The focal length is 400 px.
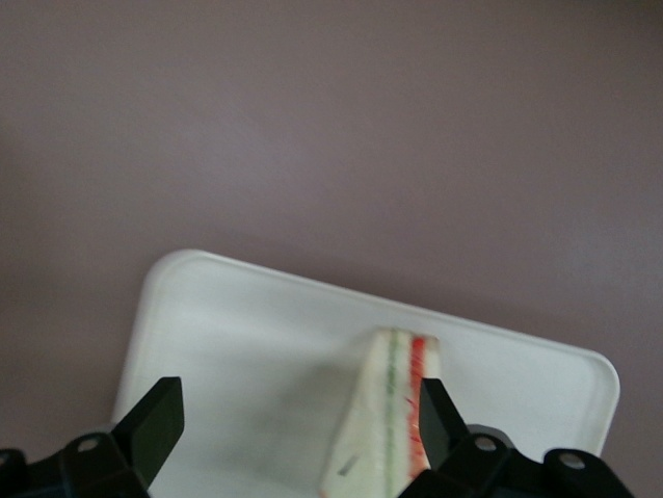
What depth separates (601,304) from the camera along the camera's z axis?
337 millimetres

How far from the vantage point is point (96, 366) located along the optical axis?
0.295 meters

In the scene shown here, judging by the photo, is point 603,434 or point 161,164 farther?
point 603,434

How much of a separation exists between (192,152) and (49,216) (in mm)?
110

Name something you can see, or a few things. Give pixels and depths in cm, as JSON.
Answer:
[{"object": "tray", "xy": [238, 333], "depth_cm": 30.3}, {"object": "sandwich", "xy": [387, 415], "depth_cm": 28.0}]

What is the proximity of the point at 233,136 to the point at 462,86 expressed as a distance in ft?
0.588

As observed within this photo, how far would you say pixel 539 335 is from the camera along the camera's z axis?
13.08 inches

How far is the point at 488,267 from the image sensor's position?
12.74 inches

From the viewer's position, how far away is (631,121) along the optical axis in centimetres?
32.8

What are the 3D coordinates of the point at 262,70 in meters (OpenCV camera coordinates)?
(-0.050, -0.130, 0.295)

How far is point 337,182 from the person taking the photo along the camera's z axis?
12.05 inches

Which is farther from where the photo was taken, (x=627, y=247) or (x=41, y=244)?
(x=627, y=247)

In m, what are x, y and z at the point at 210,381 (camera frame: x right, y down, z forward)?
(-0.092, 0.100, 0.303)

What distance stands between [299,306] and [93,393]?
16.5cm

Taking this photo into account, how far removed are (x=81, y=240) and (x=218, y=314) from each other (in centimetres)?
11.0

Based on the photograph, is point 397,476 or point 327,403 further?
point 327,403

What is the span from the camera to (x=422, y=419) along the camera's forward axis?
0.142 metres

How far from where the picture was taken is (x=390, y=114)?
1.006 feet
